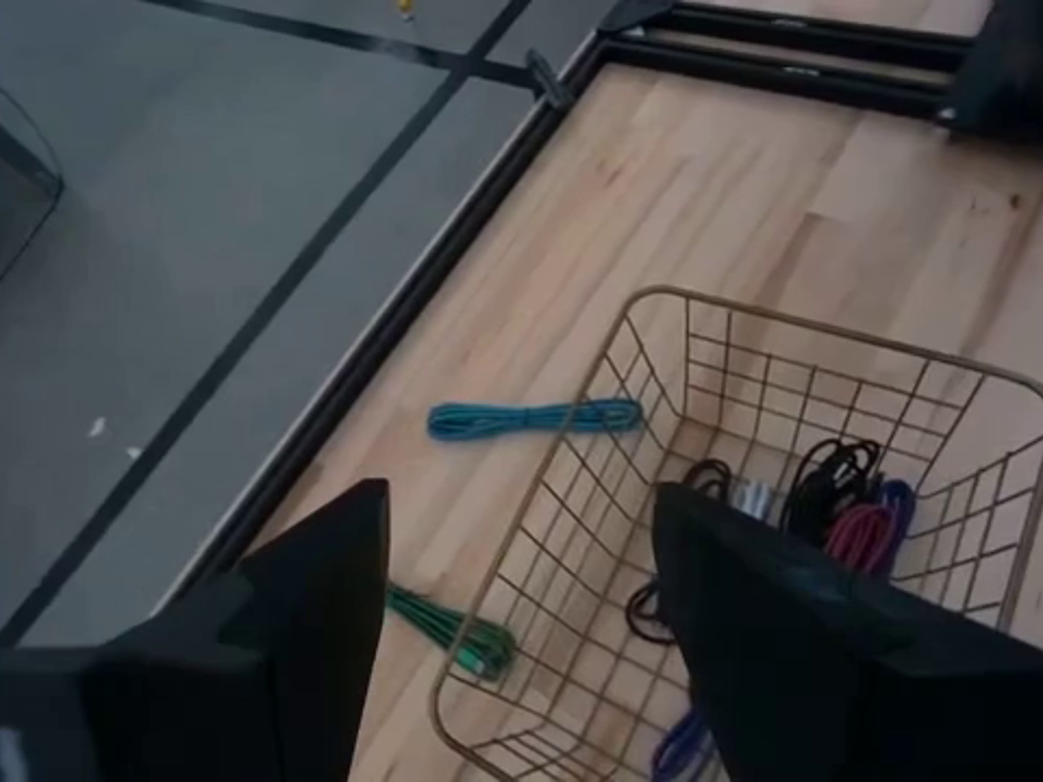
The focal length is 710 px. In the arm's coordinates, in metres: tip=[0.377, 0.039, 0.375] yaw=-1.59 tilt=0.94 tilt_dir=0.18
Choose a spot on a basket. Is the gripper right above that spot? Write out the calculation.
Basket: pixel (755, 381)
Where the gripper would land: (654, 758)
Gap right in the image ~ 0.099 m
Gap up in the image ~ 0.220 m
Image right, in the arm's axes = (cos(yaw), sin(yaw)) = (cos(-1.59), sin(-1.59)) = (-0.019, -1.000)
Image up, in the arm's axes = (-sin(yaw), cos(yaw)) = (1.000, -0.019)
Move = gap right * image right + gap up * image up = 0.099 * (-0.019, -1.000) + 0.220 * (1.000, -0.019) = (0.218, -0.103) m
Target = tip + move = (0.377, 0.039) + (0.218, -0.103) = (0.595, -0.064) m
Distance to move = sqrt(0.218**2 + (-0.103)**2) = 0.241 m
Lined up (within 0.02 m)? 0.241 >= 0.02, so no
